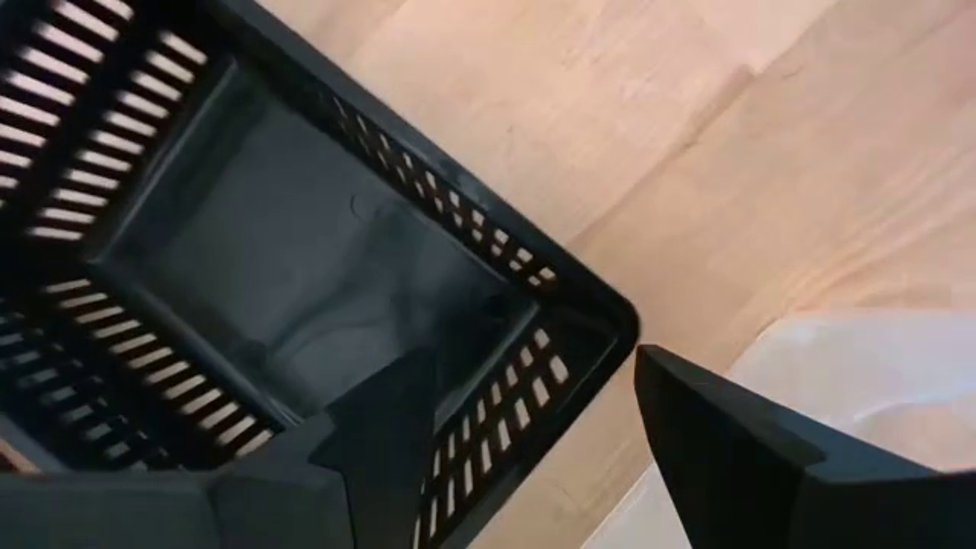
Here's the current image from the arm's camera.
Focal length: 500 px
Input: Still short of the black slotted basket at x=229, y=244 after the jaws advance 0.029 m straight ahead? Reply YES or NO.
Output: YES
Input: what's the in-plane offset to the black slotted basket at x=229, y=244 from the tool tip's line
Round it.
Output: left: 0.10 m / up: 0.01 m
